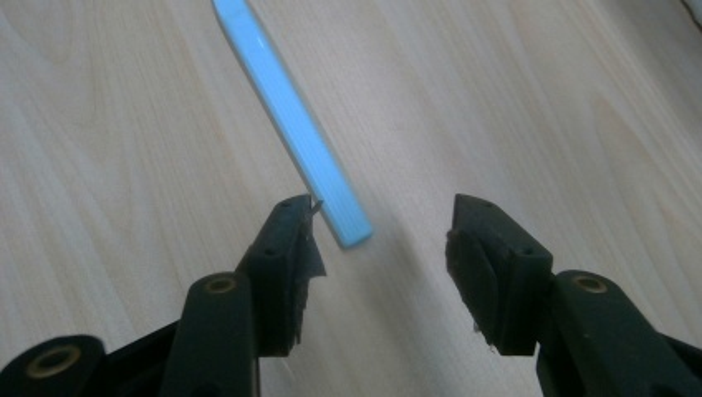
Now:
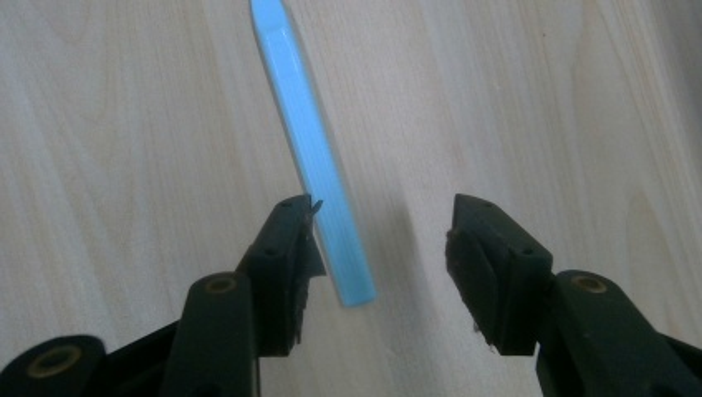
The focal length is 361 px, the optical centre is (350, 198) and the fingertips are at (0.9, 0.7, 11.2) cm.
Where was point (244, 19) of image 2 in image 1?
[209, 14]
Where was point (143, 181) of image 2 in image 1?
[139, 174]
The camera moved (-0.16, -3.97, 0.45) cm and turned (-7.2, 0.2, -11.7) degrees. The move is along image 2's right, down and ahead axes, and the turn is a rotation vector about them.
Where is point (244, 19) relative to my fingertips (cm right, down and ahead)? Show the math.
Same point in image 1: (209, 14)
Lens distortion: small
Corrected for the turn = (209, 14) rotated by (7.2, -0.2, 11.7) degrees = (244, -75)
Shift in y = -75 - 19 = -94 px
Pixels from centre = -75 - 198 = -273 px
Depth = (focal length × move down - pixels from centre × move ahead) / shift = (361 × (-3.97) - (-273) × 0.45) / (-94) = (-1433.17 - (-122.85)) / (-94) = -1310.32 / (-94) = 13.9 cm
Right of the camera = (x - centre x) × depth / focal length = (244 - 350) × 13.9 / 361 = -4.1 cm
Down from the camera = (y - centre y) × depth / focal length = (19 - 198) × 13.9 / 361 = -6.9 cm
Offset = (right, down, depth) - fingertips = (-4.1, -6.9, 13.9) - (0.9, 0.7, 11.2) = (-5.0, -7.6, 2.7) cm
Between the fingers? no
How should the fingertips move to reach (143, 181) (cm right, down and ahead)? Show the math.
Same point in image 1: (139, 174)
Lens distortion: small
Corrected for the turn = (139, 174) rotated by (7.2, -0.2, 11.7) degrees = (146, 84)
Shift in y = 84 - 181 = -97 px
Pixels from centre = 84 - 198 = -114 px
Depth = (focal length × move down - pixels from centre × move ahead) / shift = (361 × (-3.97) - (-114) × 0.45) / (-97) = (-1433.17 - (-51.3)) / (-97) = -1381.87 / (-97) = 14.2 cm
Right of the camera = (x - centre x) × depth / focal length = (143 - 350) × 14.2 / 361 = -8.1 cm
Down from the camera = (y - centre y) × depth / focal length = (181 - 198) × 14.2 / 361 = -0.7 cm
Offset = (right, down, depth) - fingertips = (-8.1, -0.7, 14.2) - (0.9, 0.7, 11.2) = (-9.0, -1.4, 3.0) cm
Between the fingers? no
